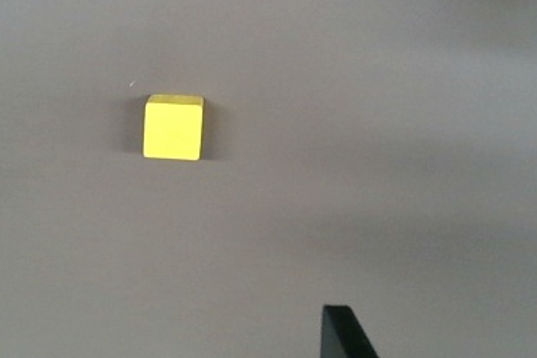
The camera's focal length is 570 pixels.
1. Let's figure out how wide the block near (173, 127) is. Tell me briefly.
Looks like 5.3 cm.
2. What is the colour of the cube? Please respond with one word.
Yellow
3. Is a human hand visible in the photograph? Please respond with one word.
No
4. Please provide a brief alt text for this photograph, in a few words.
Yellow cube on a plain grey surface
